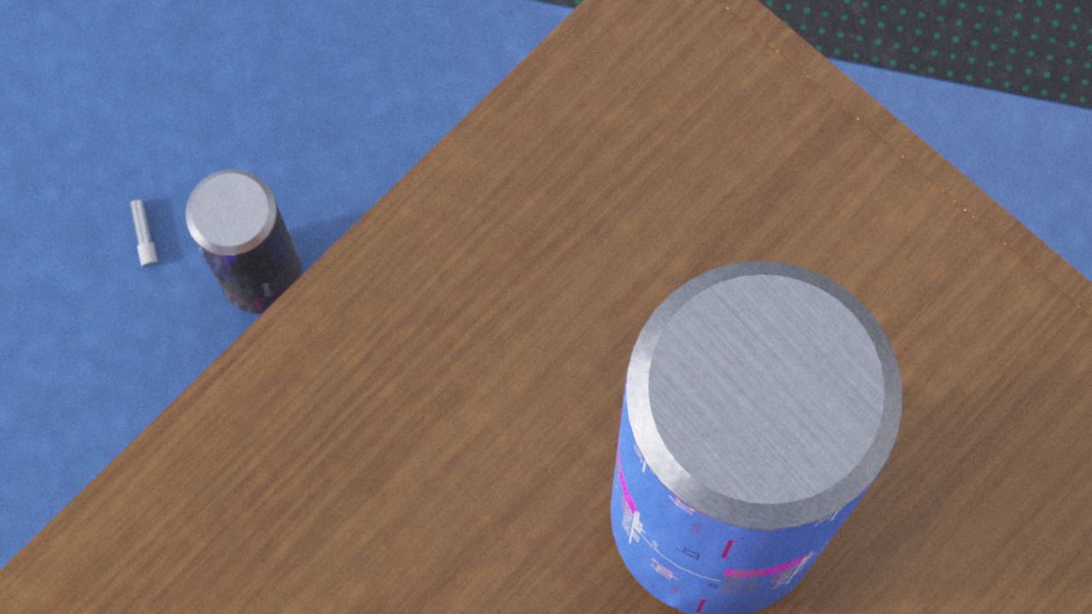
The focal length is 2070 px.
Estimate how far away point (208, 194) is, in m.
1.211
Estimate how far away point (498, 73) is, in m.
1.375
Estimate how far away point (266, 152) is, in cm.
136.1
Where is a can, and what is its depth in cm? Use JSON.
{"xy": [748, 434], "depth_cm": 39.0}
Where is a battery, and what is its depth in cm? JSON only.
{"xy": [143, 234], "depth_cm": 133.4}
